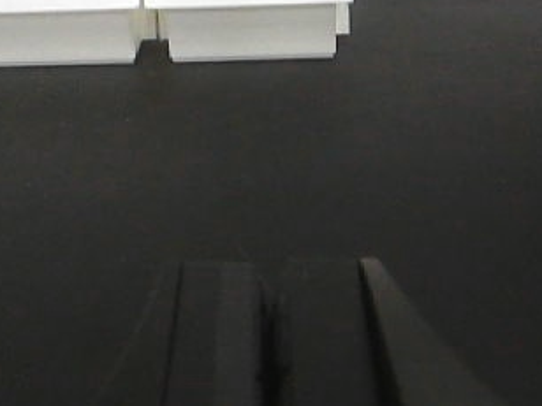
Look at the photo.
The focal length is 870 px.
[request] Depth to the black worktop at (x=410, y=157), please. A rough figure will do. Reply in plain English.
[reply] Along the camera's viewing axis, the black worktop at (x=410, y=157) is 52 centimetres out.
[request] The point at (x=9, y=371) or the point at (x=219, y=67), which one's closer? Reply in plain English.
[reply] Out of the point at (x=219, y=67) and the point at (x=9, y=371), closest to the camera is the point at (x=9, y=371).
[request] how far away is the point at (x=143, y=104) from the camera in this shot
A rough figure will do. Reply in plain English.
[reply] The point at (x=143, y=104) has a depth from the camera of 60 centimetres.
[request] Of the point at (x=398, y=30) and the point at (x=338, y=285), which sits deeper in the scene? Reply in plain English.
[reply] When the point at (x=398, y=30) and the point at (x=338, y=285) are compared by camera distance, the farther is the point at (x=398, y=30).
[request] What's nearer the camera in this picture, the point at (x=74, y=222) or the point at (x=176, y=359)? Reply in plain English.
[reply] Between the point at (x=176, y=359) and the point at (x=74, y=222), the nearer to the camera turns out to be the point at (x=176, y=359).
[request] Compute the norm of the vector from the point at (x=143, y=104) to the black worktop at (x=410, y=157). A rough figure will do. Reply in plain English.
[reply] The Euclidean distance from the point at (x=143, y=104) to the black worktop at (x=410, y=157) measures 20 centimetres.
